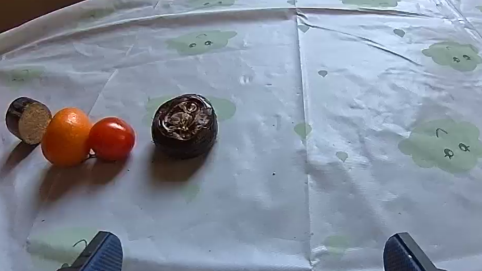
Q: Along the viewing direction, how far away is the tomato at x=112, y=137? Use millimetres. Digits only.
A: 184
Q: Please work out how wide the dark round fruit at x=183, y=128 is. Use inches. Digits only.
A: 1.5
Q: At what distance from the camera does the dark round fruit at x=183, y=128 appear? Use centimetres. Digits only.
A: 18.0
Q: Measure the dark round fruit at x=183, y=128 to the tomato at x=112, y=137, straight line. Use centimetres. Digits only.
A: 4.8
